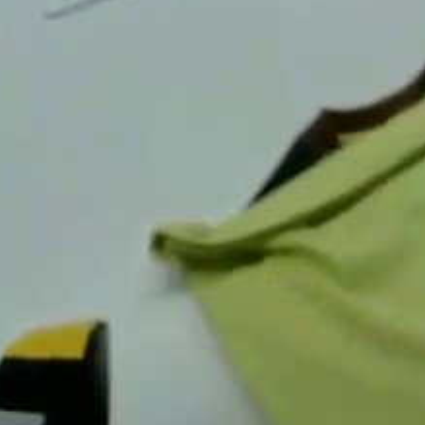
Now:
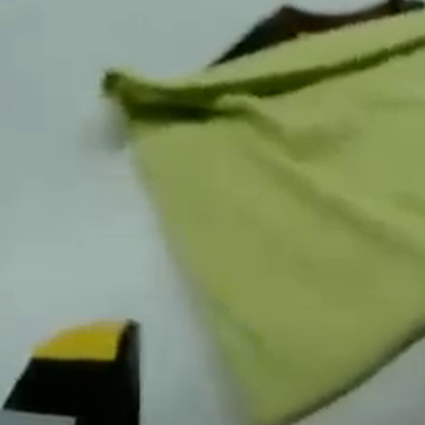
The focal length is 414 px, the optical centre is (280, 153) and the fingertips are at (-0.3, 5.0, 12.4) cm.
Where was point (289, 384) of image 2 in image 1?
out of view
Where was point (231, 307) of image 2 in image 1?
out of view
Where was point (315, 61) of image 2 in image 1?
[362, 173]
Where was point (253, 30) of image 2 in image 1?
[294, 146]
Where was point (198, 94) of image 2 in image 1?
[249, 240]
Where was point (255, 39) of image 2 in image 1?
[297, 158]
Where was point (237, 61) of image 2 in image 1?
[283, 189]
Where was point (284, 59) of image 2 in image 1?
[330, 178]
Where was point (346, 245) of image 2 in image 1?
[412, 372]
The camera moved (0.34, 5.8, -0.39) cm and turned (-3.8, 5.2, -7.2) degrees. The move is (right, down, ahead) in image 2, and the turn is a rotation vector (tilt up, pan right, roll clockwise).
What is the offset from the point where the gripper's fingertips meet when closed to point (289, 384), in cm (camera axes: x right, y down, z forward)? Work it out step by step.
Match in image 1: out of view, so can't triangulate
Depth by eye ≈ 15.5 cm
Right of the camera ≈ 0.4 cm
Down from the camera ≈ 9.8 cm
Offset = (right, down, depth) − fingertips = (0.4, 9.8, 15.5) − (-0.3, 5.0, 12.4) = (0.7, 4.8, 3.1) cm
If I closed now, would that point be between the fingertips? no
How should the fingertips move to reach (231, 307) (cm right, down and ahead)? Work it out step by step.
Match in image 1: out of view, so can't triangulate
Depth by eye ≈ 17.0 cm
Right of the camera ≈ -2.1 cm
Down from the camera ≈ 6.7 cm
Offset = (right, down, depth) − fingertips = (-2.1, 6.7, 17.0) − (-0.3, 5.0, 12.4) = (-1.8, 1.7, 4.6) cm
If I closed now, would that point be between the fingertips? no
